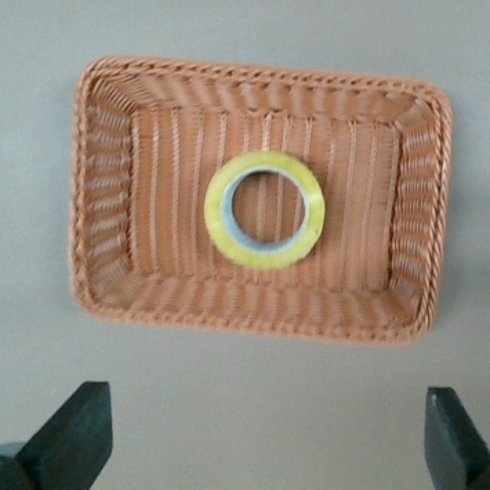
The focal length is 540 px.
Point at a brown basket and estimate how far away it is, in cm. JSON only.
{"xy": [159, 122], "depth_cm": 54.4}
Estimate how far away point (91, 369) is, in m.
0.572
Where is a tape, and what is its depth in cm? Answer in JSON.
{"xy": [246, 250], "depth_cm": 51.8}
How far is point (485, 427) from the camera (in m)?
0.572
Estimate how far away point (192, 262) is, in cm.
55.8
